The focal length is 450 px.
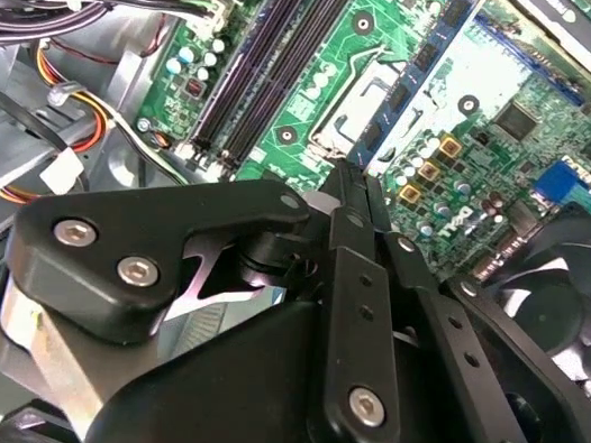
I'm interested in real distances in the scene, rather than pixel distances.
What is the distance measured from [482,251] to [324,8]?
0.603 ft

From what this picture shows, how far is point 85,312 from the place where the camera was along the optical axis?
0.239ft

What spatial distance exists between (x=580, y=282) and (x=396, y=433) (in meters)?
0.176

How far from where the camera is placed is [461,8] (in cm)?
16.6

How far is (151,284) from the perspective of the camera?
0.075 meters

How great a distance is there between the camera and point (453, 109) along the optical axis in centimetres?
25.0

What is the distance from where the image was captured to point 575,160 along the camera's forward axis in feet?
0.845

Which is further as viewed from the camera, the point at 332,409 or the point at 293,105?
the point at 293,105

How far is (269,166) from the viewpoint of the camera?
276 mm

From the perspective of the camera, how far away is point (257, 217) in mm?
106

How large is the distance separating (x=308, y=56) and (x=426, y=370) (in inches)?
7.61

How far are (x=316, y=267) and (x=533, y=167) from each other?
20.7 cm

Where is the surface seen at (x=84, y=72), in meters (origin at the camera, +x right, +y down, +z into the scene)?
(-0.126, -0.089, 0.270)

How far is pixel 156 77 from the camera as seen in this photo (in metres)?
0.256

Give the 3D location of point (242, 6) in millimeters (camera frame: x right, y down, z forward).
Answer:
(-28, -112, 232)

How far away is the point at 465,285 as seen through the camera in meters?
0.124

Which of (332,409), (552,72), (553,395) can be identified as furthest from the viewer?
(552,72)

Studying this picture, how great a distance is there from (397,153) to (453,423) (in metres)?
0.202

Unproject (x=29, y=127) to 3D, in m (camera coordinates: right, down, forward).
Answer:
(-0.119, -0.043, 0.204)

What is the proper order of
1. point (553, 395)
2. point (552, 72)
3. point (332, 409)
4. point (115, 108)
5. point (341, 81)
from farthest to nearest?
point (115, 108) > point (341, 81) > point (552, 72) > point (553, 395) > point (332, 409)

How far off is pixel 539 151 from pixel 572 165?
0.021 m

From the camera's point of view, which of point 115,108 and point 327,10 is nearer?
point 327,10

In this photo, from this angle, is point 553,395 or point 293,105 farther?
point 293,105
